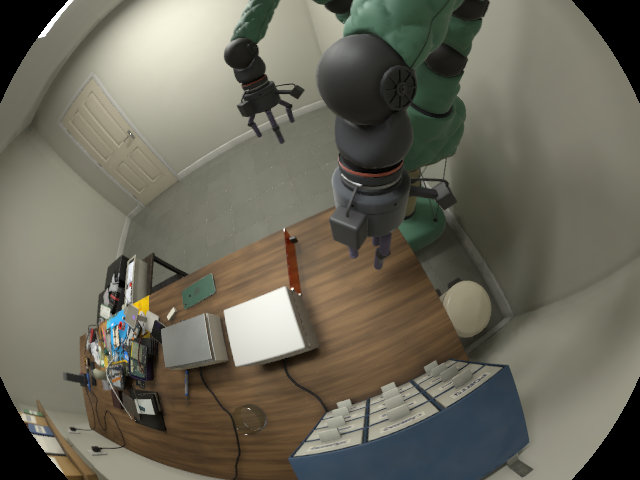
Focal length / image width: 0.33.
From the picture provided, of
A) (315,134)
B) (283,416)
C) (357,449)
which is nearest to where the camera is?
(357,449)

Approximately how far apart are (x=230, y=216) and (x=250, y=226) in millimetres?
287

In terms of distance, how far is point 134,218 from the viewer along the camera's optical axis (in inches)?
95.65

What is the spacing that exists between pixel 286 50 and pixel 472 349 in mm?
3023

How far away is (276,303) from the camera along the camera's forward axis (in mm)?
394

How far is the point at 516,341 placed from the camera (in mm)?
505

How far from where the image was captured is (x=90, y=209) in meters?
1.630

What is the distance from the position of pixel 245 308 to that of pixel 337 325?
209 millimetres

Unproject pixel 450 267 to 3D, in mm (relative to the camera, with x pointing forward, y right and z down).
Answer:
(1132, 819, 172)

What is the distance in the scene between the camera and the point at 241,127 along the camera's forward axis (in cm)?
224.2

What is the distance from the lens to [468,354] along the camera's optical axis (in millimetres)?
787

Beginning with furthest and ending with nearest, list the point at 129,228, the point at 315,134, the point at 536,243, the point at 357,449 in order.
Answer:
the point at 129,228 > the point at 315,134 > the point at 536,243 > the point at 357,449

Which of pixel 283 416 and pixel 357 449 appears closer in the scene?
pixel 357 449

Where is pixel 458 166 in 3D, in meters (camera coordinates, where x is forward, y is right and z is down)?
(0.935, 0.766, -0.407)

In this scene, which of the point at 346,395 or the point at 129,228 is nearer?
the point at 346,395

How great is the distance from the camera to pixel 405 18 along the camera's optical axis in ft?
0.226

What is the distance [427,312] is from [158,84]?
2868mm

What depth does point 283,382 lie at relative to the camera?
1.348 ft

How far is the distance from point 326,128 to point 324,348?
87.23 inches

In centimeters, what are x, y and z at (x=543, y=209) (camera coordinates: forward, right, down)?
(47.8, 87.9, -12.0)

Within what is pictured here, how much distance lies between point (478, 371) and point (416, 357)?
19.0 cm

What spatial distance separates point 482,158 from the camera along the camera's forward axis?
0.730 m
